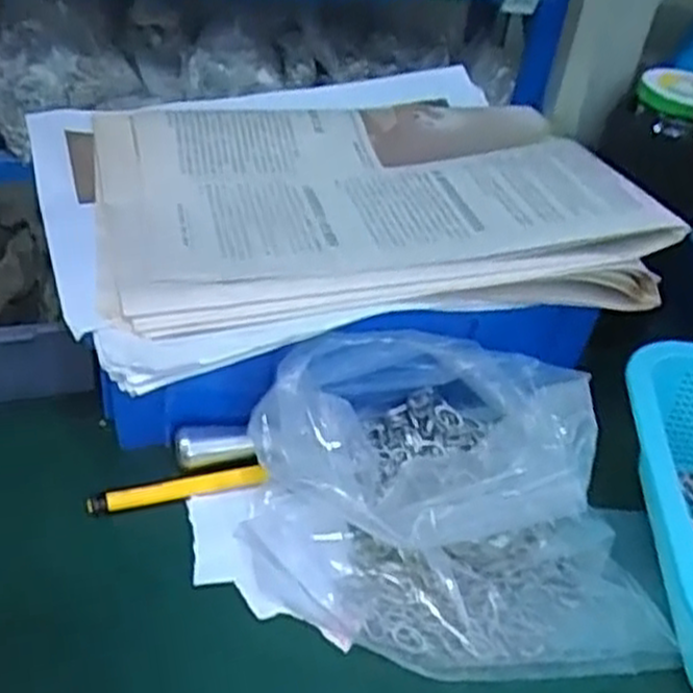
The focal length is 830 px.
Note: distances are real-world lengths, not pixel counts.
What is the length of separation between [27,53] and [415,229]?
7.413 feet

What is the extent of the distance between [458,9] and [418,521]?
1561mm

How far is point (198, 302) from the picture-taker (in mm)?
365

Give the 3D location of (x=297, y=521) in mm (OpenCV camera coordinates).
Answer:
(-23, 82, 390)

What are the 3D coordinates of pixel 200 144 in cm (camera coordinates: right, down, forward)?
(-8.4, -11.6, 47.4)

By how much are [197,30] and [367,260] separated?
1.517 metres

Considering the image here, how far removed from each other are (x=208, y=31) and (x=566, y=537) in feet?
5.242

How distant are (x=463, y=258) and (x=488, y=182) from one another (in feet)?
0.236

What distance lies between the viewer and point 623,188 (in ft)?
1.418

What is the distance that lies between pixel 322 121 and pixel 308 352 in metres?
0.186

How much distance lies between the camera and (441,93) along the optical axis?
54.5cm

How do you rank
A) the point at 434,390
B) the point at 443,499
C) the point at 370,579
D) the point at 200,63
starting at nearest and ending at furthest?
1. the point at 443,499
2. the point at 370,579
3. the point at 434,390
4. the point at 200,63

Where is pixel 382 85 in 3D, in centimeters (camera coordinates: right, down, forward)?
(2.4, -17.3, 55.0)

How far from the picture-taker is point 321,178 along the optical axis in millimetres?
459

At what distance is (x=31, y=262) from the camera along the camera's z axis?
46.3 centimetres

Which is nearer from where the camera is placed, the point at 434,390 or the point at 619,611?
the point at 619,611

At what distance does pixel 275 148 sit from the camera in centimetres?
47.2

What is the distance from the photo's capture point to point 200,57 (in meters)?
1.813

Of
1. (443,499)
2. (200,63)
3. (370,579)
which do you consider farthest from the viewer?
(200,63)

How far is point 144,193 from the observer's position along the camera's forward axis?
17.65 inches

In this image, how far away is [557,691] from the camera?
1.184ft

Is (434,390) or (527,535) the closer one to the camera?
(527,535)

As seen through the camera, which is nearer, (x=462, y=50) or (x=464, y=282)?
(x=464, y=282)
